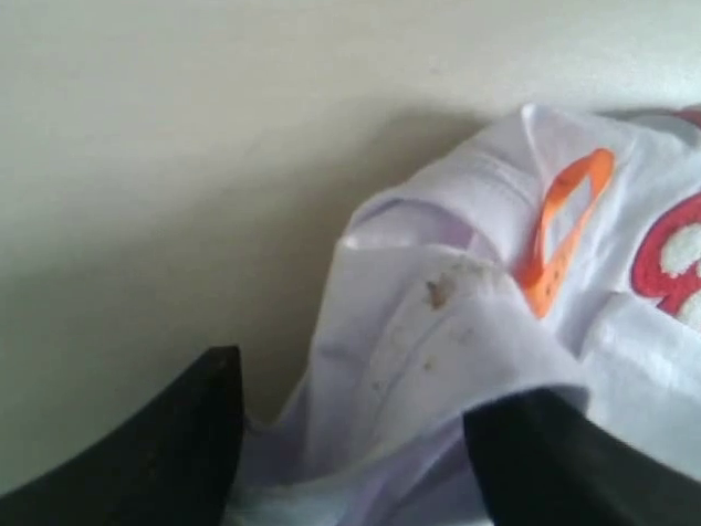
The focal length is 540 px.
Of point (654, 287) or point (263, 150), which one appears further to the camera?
point (654, 287)

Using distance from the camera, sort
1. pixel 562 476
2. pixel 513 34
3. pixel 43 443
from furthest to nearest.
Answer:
pixel 513 34 > pixel 43 443 > pixel 562 476

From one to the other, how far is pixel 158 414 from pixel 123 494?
21 mm

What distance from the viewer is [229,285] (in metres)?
0.128

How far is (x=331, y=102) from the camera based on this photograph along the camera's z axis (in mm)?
135

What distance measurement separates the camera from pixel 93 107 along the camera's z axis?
0.359ft

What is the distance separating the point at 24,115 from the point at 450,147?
0.105 metres

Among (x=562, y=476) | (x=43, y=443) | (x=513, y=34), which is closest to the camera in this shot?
(x=562, y=476)

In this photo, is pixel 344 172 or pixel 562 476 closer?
pixel 562 476

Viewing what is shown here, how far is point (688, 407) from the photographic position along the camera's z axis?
20.1 centimetres

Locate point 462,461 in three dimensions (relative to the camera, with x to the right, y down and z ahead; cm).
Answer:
(2.4, 4.2, 11.8)

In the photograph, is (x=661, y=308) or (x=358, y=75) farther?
(x=661, y=308)

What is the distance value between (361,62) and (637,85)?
0.115m

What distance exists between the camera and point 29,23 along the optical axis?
0.102 metres

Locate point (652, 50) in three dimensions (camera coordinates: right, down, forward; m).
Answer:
(0.109, -0.077, 0.195)

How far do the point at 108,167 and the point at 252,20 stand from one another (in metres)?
0.046

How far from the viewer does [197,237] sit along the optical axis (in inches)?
4.84

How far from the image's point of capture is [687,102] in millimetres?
210

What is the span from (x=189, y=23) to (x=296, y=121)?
31 millimetres

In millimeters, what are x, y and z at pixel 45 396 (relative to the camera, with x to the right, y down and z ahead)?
(-62, 27, 113)

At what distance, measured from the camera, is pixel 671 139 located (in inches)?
6.63

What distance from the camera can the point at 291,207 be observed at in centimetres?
13.4
